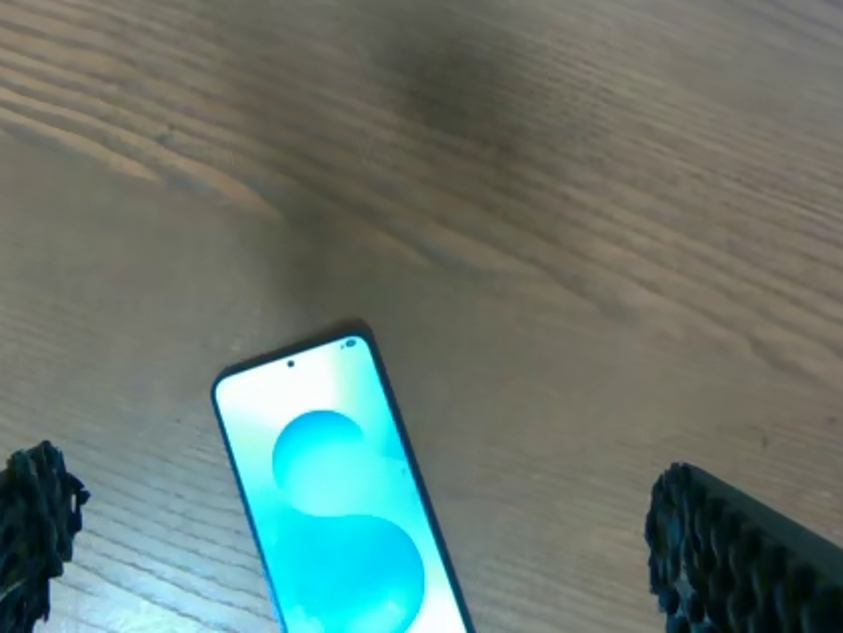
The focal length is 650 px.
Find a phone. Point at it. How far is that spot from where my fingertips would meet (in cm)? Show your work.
Where the fingertips would meet: at (354, 503), depth ≈ 9.5 cm
Phone: at (353, 555), depth ≈ 27.8 cm
Forward = object depth − fingertip depth = 27.8 − 9.5 = 18.3 cm
Right of the fingertips ≈ -0.2 cm
Down from the fingertips ≈ 8.7 cm
Total distance = √(forward² + right² + down²) = √(18.3² + (-0.2)² + 8.7²) = 20.3 cm
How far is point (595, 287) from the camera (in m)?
0.322
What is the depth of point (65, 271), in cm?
29.8
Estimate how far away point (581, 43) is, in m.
0.349
